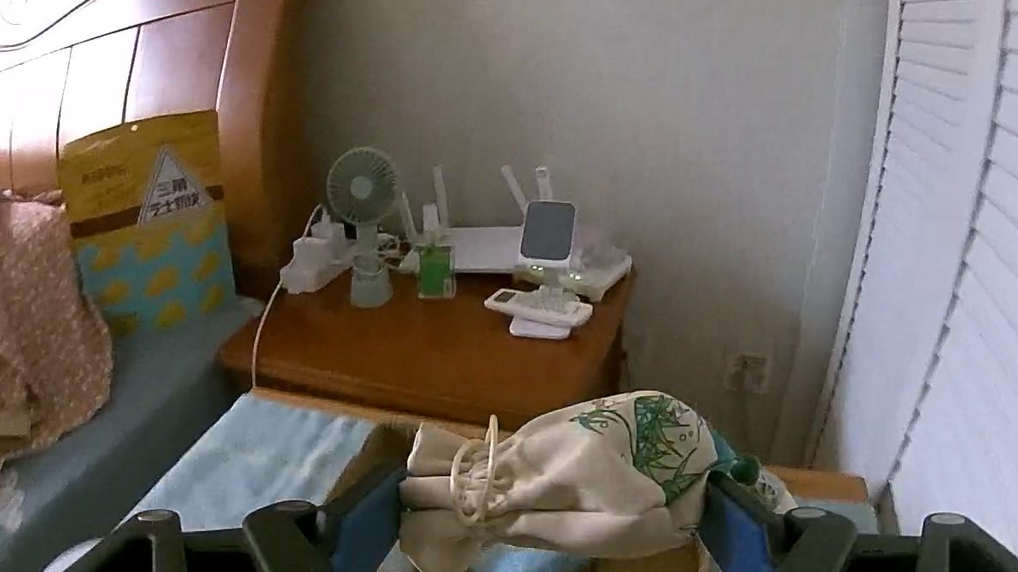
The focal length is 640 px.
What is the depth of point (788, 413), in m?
1.021
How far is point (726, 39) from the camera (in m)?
0.799
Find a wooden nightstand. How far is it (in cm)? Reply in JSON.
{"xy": [449, 360], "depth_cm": 72.9}
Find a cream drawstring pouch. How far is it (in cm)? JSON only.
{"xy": [610, 476], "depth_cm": 11.6}
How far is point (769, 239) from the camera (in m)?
0.915
